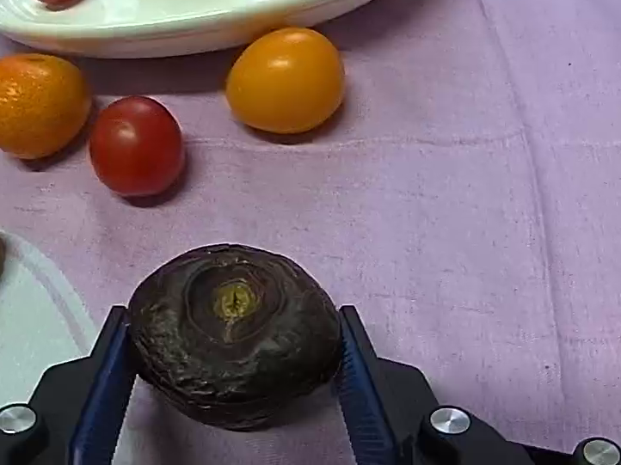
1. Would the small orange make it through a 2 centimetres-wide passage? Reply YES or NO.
NO
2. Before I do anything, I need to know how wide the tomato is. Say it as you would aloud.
three centimetres
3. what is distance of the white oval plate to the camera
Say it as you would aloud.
seventeen centimetres
